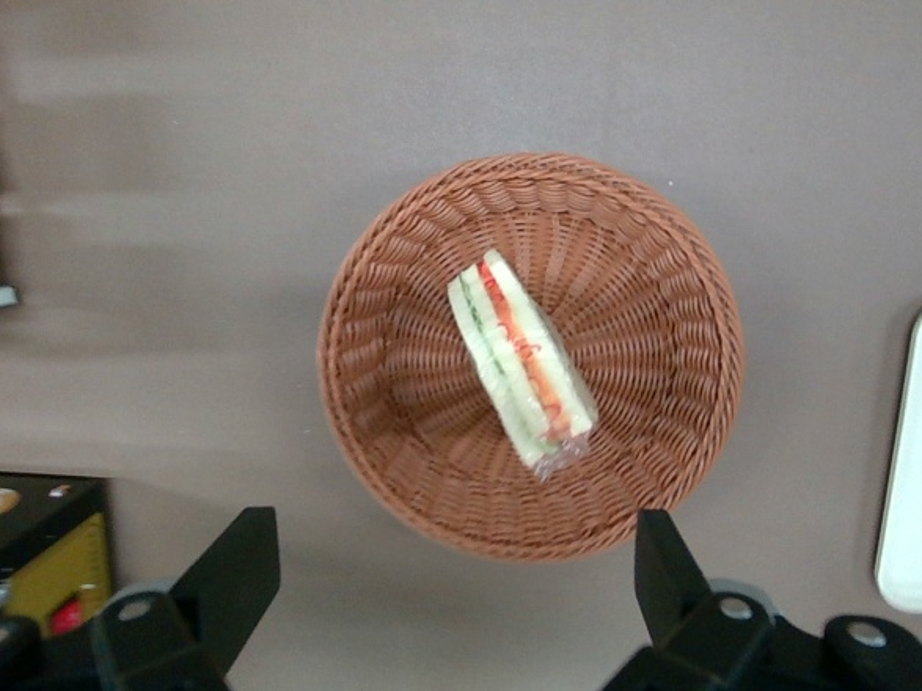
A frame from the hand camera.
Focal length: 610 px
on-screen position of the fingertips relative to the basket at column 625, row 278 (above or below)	below
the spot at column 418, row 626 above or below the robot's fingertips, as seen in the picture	below
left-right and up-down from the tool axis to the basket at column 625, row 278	4.0 in to the right; 1.4 in up
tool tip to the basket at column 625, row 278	12.2 in
